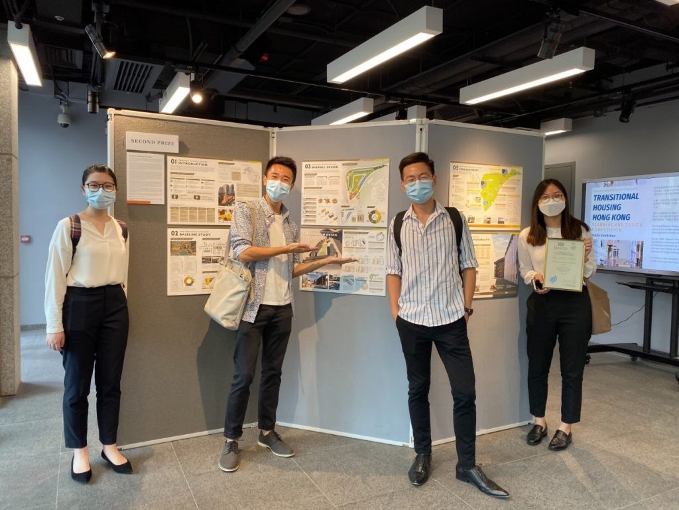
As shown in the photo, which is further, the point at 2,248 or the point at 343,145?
the point at 2,248

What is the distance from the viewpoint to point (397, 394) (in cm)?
309

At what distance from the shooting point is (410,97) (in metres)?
6.22

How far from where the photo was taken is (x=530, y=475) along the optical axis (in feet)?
8.99

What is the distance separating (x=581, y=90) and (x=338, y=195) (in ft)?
17.4

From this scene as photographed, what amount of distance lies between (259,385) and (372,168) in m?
1.59

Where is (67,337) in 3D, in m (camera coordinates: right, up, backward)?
(-1.39, -0.42, -2.47)

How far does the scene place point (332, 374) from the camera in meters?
3.21

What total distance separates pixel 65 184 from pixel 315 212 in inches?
197

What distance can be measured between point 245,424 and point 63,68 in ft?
18.1

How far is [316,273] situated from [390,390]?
0.89 metres

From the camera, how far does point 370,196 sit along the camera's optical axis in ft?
10.1

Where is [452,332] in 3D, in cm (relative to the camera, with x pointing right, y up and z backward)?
(59, -41, -253)

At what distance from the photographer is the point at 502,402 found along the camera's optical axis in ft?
11.0

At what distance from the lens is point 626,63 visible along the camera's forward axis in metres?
5.61

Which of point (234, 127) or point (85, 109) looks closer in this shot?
point (234, 127)

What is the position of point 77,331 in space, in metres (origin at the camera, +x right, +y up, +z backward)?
(-1.34, -0.39, -2.46)

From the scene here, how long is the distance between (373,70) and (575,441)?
5.18m

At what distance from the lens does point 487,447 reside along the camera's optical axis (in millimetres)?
3084

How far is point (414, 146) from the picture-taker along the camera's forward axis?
9.80ft

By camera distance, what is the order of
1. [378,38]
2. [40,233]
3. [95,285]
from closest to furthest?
1. [95,285]
2. [378,38]
3. [40,233]

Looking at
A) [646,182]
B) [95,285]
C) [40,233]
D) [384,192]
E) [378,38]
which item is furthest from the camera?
[40,233]

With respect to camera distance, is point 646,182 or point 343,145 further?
point 646,182
